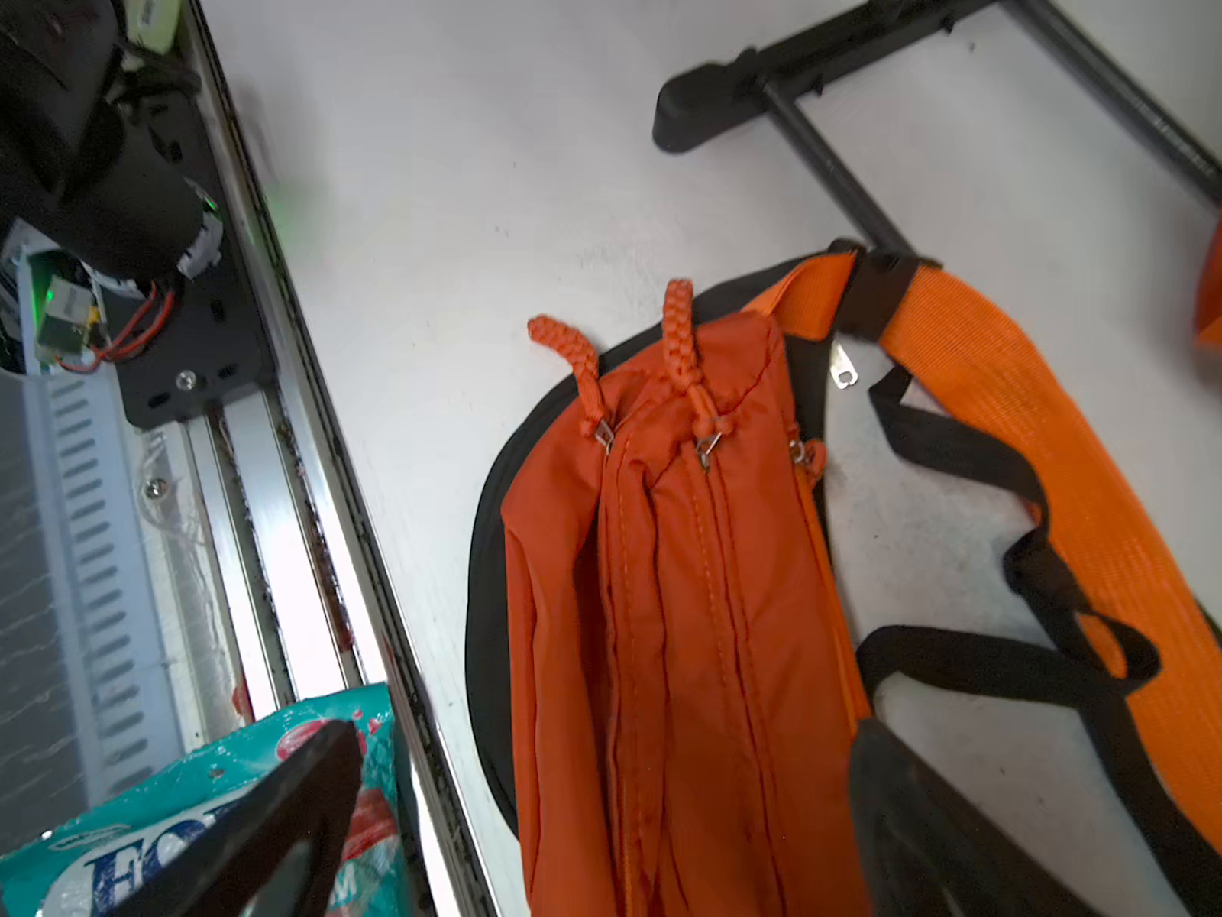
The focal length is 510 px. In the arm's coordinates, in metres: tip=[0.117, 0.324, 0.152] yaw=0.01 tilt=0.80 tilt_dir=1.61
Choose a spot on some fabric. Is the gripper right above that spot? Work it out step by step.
Fabric: at (667, 594)
Where the gripper would land: (611, 694)
Offset right in the picture ≈ 0.022 m
Offset up in the picture ≈ 0.036 m
Picture right, in the arm's axes = (cos(yaw), sin(yaw)) = (cos(0.01), sin(0.01)) = (1.000, 0.010)
Picture up, in the arm's axes = (-sin(yaw), cos(yaw)) = (-0.010, 1.000)
Move = offset right * picture right + offset up * picture up = 0.022 * (1.000, 0.010) + 0.036 * (-0.010, 1.000) = (0.022, 0.036) m
New position = tip + move = (0.117, 0.324) + (0.022, 0.036) = (0.139, 0.360) m
Length of the move = sqrt(0.022^2 + 0.036^2) = 0.042 m
Lined up (within 0.02 m)? 0.042 >= 0.02, so no
